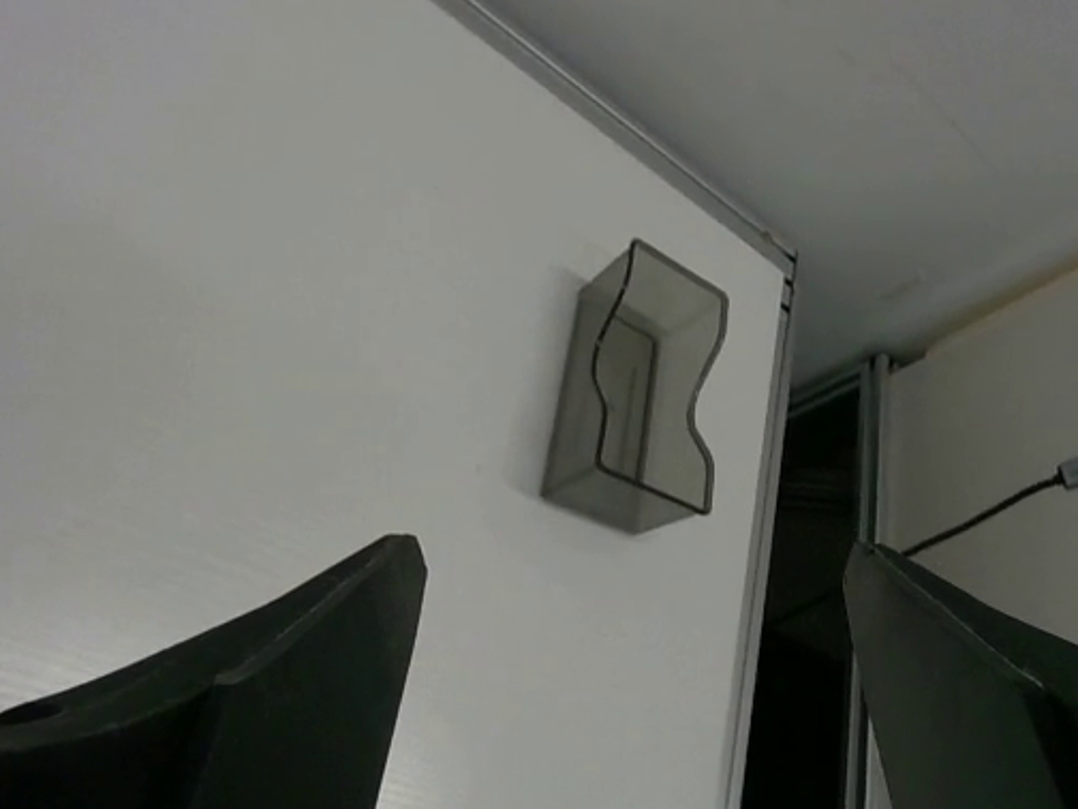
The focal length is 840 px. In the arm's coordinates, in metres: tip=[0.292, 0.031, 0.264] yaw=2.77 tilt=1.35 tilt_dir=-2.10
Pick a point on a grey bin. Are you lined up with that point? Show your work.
Grey bin: pixel (634, 429)
Where the gripper would land if lowered straight down: (238, 723)
Offset right in the image ~ 0.208 m
Offset up in the image ~ 0.198 m
Image right, in the arm's axes = (cos(yaw), sin(yaw)) = (cos(2.77), sin(2.77)) = (-0.932, 0.363)
Image up, in the arm's axes = (-sin(yaw), cos(yaw)) = (-0.363, -0.932)
Move = offset right * image right + offset up * image up = 0.208 * (-0.932, 0.363) + 0.198 * (-0.363, -0.932) = (-0.266, -0.109) m
Target = tip + move = (0.292, 0.031) + (-0.266, -0.109) = (0.026, -0.078) m
Length of the move = sqrt((-0.266)**2 + (-0.109)**2) = 0.287 m
Lined up (within 0.02 m)? 0.287 >= 0.02, so no
